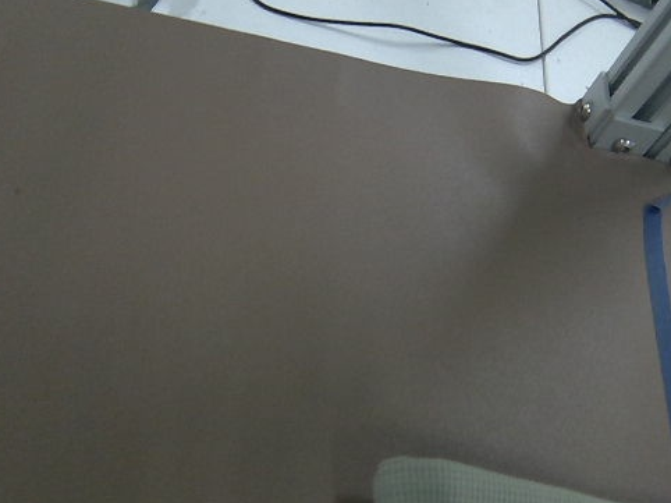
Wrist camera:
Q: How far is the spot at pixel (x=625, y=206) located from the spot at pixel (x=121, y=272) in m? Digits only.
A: 0.233
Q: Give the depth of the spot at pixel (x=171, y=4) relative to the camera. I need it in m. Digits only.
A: 0.477
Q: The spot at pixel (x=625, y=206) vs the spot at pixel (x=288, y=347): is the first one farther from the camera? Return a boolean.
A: true
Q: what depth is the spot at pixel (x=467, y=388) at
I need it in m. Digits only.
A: 0.249
